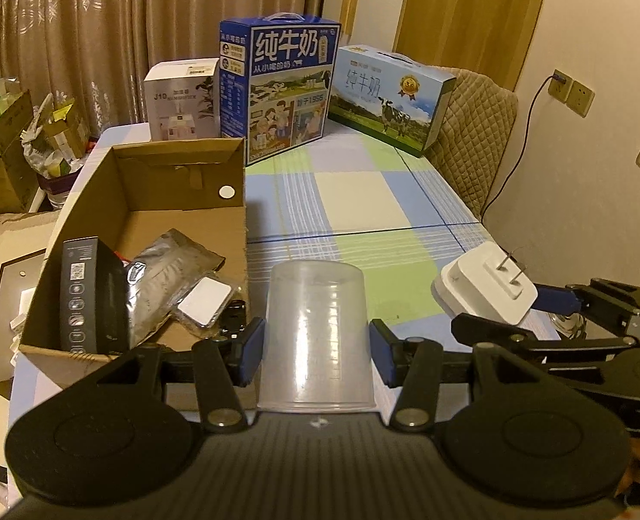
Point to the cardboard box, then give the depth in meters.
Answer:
[238,182], 0.481 meters

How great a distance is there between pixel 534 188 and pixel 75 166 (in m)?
1.624

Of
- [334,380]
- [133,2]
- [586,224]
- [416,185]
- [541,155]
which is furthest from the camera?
[133,2]

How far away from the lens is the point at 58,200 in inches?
35.59

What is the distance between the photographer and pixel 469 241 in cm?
54.2

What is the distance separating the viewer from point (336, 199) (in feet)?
1.874

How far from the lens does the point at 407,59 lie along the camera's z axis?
64.9 cm

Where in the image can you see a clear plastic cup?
(317, 332)

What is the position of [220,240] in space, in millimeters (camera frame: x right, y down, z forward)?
(-148, -28, 463)

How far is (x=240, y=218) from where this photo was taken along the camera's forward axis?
0.499 metres

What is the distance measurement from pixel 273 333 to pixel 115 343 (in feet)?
0.781

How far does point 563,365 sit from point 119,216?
549 millimetres

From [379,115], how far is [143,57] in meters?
1.246

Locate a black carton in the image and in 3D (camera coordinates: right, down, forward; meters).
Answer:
(93,293), at (-0.207, 0.033, 0.240)

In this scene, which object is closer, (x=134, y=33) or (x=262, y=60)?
(x=262, y=60)

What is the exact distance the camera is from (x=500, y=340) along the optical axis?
0.473ft

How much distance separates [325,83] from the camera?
0.605m

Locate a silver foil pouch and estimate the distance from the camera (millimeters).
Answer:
(164, 276), 353 millimeters

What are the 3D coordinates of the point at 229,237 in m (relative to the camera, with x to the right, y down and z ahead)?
(-0.137, -0.034, 0.471)

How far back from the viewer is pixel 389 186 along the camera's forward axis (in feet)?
2.036

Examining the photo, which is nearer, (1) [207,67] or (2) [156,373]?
(2) [156,373]
